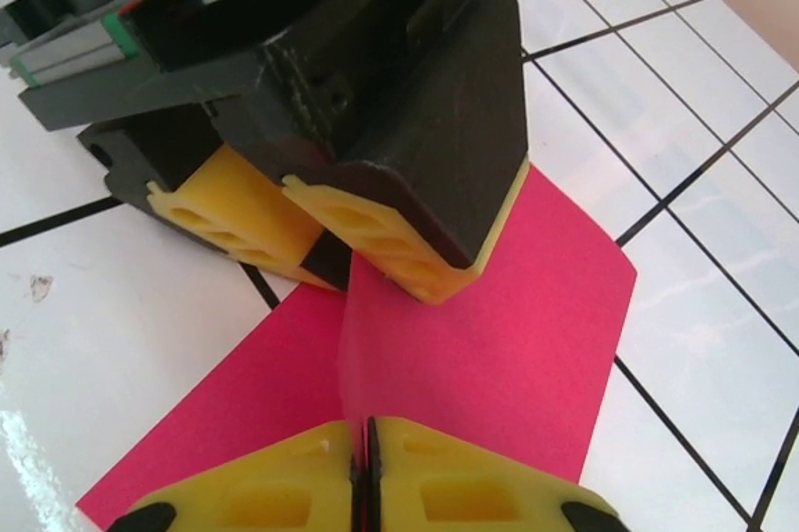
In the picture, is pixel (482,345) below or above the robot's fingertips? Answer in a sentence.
In the picture, pixel (482,345) is above the robot's fingertips.

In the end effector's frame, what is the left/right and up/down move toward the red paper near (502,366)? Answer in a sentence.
In gripper coordinates, pointing the fingers straight at the red paper near (502,366) calls for a shift of 1.7 in to the right and 1.4 in down.

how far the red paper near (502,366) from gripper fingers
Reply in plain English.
Straight-line range from the fingertips to the red paper near (502,366): 3.5 in.

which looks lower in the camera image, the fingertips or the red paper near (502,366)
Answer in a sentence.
In the camera image, the fingertips appear lower than the red paper near (502,366).

